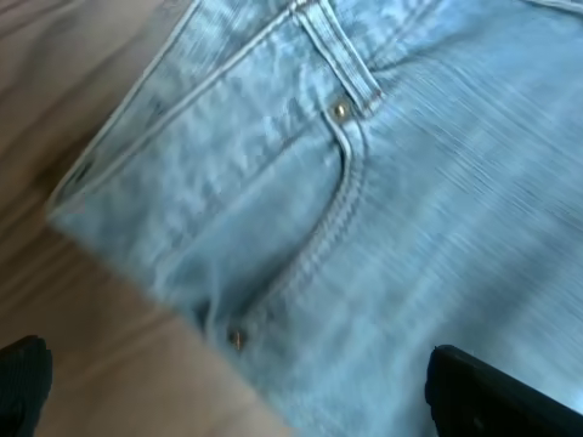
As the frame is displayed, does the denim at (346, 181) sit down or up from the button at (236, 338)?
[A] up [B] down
A

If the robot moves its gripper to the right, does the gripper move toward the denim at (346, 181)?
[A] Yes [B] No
A

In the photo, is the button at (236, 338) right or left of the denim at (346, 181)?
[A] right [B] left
B

